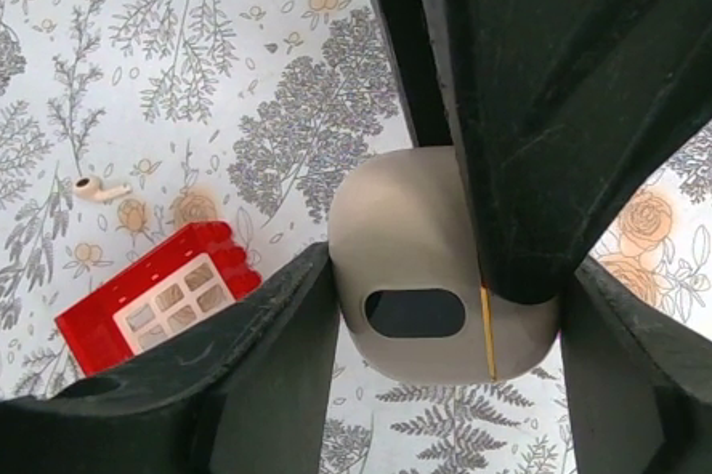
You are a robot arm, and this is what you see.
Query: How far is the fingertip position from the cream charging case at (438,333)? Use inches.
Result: 0.8 inches
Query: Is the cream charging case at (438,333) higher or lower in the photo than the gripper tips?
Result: lower
